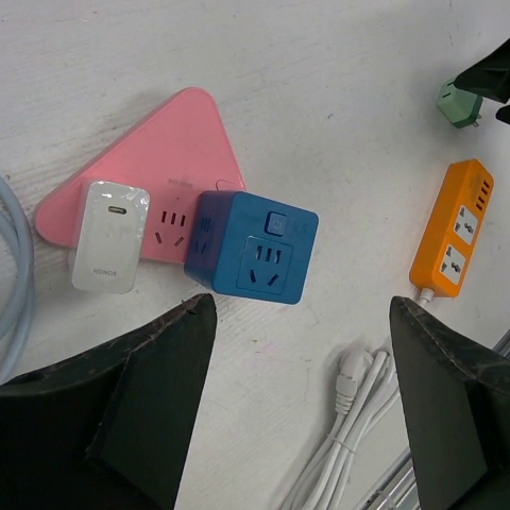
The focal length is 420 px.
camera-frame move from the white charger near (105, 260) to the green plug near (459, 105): 26.6 cm to the right, 17.3 cm up and 25.9 cm forward
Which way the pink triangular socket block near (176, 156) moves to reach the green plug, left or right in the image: right.
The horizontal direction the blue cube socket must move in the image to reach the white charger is left.
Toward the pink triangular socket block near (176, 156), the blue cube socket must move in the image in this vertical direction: up.
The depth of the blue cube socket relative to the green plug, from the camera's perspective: closer.
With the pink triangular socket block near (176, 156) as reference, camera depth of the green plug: farther.
